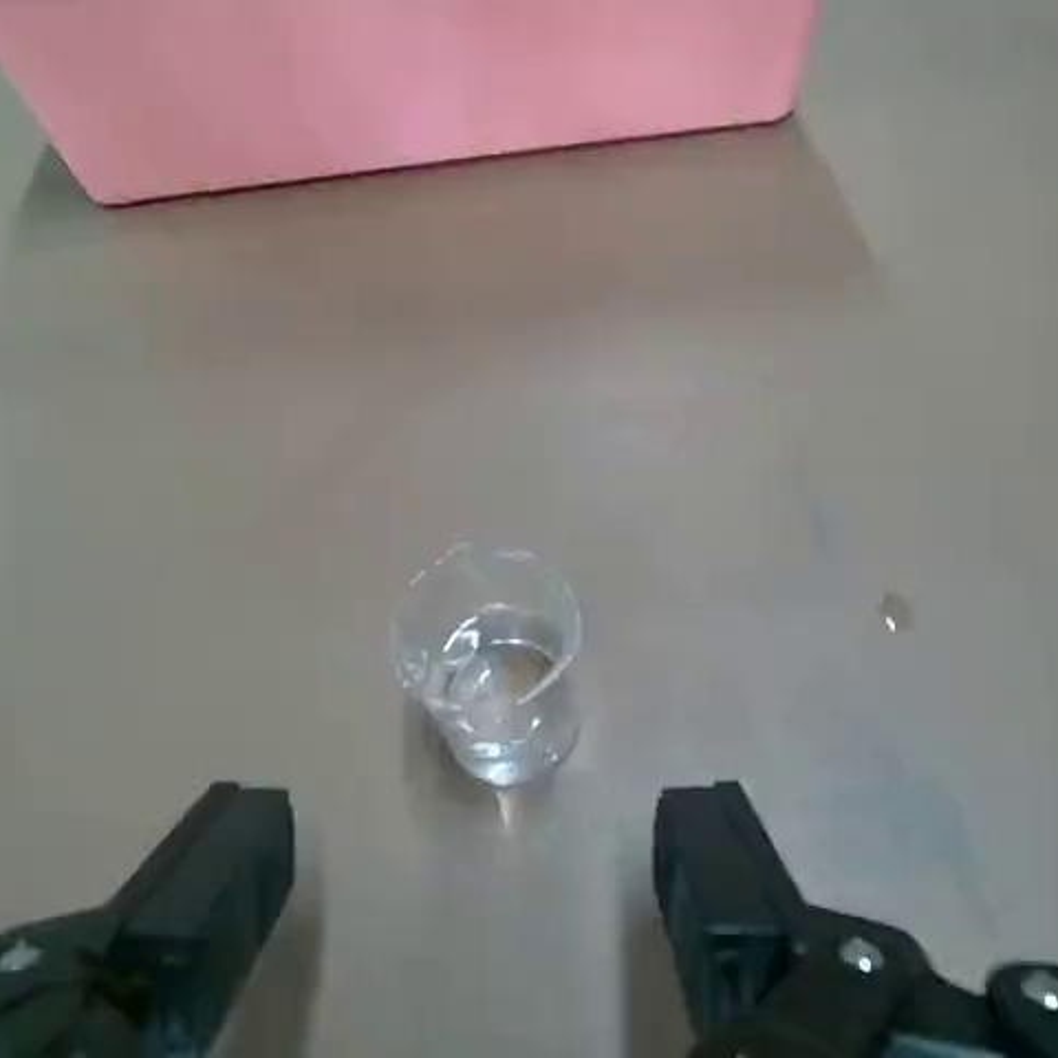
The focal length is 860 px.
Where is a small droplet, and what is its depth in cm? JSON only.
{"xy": [895, 611], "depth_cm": 21.8}
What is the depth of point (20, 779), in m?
0.213
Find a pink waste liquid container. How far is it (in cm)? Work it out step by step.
Location: (162, 98)
Edge pixels: (27, 102), (794, 102)
Size in pixels = 794 - 27 = 767 px
Actual size ≈ 29.6 cm
Depth = focal length * actual size / size in pixels = 860 * 29.6 / 767 = 33.2 cm
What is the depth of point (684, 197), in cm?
32.7
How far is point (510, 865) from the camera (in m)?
0.190
